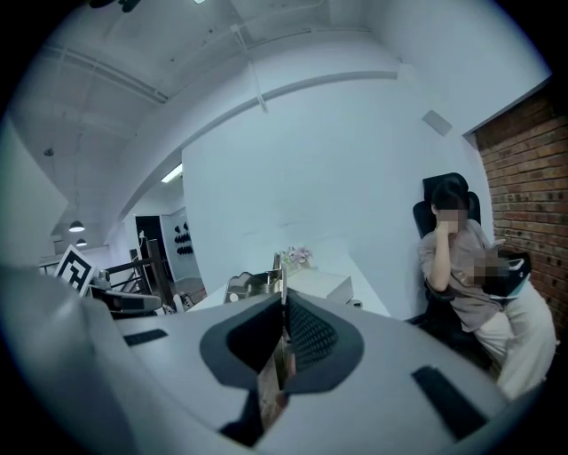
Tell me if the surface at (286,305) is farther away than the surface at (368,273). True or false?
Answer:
false
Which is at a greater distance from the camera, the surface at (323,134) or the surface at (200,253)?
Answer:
the surface at (200,253)
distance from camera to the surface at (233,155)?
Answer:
1.005 m
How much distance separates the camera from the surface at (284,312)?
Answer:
0.100 m
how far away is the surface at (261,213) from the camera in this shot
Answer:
0.978 m
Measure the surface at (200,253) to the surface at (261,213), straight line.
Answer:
0.786 m
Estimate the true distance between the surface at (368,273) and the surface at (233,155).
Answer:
1.381 m
